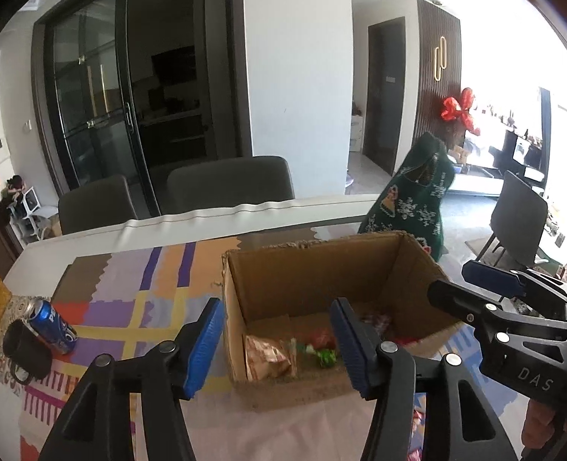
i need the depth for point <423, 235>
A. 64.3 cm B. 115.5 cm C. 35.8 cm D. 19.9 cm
C

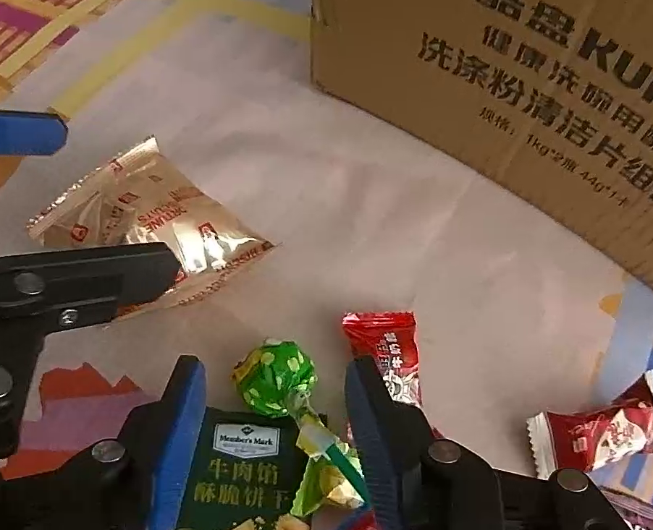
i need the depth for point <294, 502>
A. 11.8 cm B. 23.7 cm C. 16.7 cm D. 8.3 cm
A

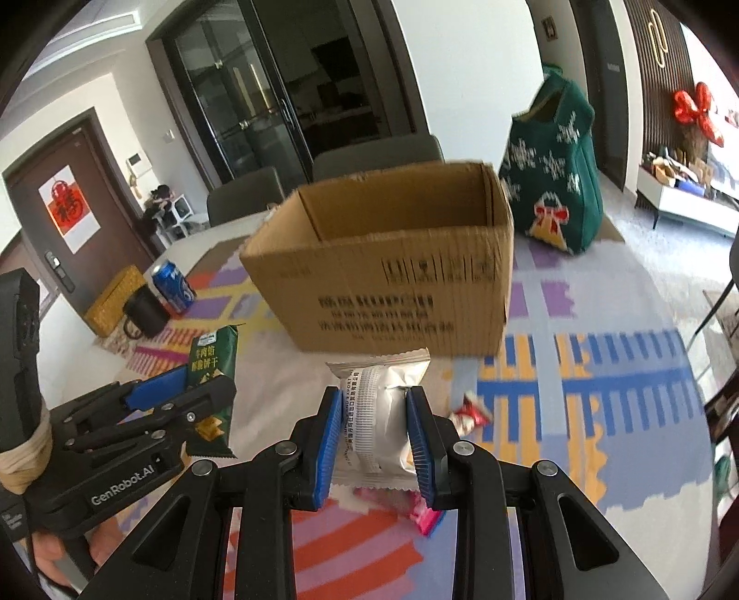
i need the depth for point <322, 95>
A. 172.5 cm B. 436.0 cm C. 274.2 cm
C

